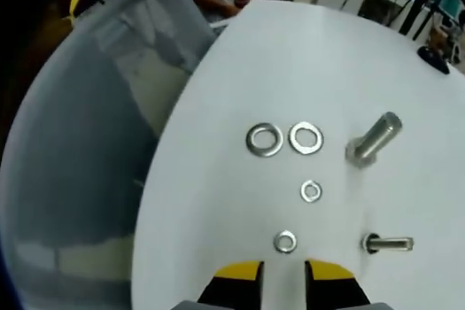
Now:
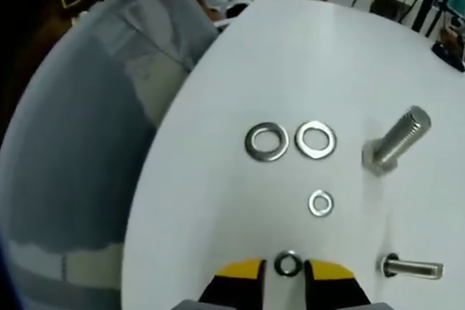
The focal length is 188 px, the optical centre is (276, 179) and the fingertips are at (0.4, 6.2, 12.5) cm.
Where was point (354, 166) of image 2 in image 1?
[339, 161]
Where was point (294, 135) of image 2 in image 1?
[287, 134]
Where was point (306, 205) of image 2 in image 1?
[299, 193]
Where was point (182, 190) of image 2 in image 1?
[189, 185]
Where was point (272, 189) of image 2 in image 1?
[269, 180]
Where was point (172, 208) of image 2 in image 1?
[180, 203]
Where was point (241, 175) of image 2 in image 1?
[241, 170]
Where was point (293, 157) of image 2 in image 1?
[287, 153]
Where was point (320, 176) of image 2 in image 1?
[309, 169]
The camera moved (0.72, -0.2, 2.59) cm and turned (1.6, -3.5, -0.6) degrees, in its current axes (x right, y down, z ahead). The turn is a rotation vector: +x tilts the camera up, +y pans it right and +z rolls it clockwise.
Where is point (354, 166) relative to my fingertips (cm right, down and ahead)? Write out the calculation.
Same point in image 1: (339, 161)
Lens distortion: small
Corrected for the turn = (339, 161) rotated by (-1.6, 3.5, 0.6) degrees = (352, 167)
Disparity in x = 352 - 354 = -2 px, too small to triangulate
Depth ≈ 14.3 cm
Right of the camera ≈ 6.3 cm
Down from the camera ≈ -1.0 cm
From the fingertips = (right, down, depth) - fingertips = (6.3, -1.0, 14.3) - (0.4, 6.2, 12.5) = (5.9, -7.2, 1.8) cm
Would closing now pinch that exact spot? no
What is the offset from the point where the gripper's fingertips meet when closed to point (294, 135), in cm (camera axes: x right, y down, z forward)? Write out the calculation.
Same point in image 1: (287, 134)
Lens distortion: small
Corrected for the turn = (287, 134) rotated by (-1.6, 3.5, 0.6) degrees = (299, 139)
Disparity in x = 299 - 294 = 5 px, too small to triangulate
Depth ≈ 15.3 cm
Right of the camera = (x - centre x) × depth / focal length = (294 - 276) × 15.3 / 188 = 1.5 cm
Down from the camera = (y - centre y) × depth / focal length = (135 - 179) × 15.3 / 188 = -3.6 cm
From the fingertips = (right, down, depth) - fingertips = (1.5, -3.6, 15.3) - (0.4, 6.2, 12.5) = (1.1, -9.8, 2.8) cm
Would closing now pinch that exact spot? no
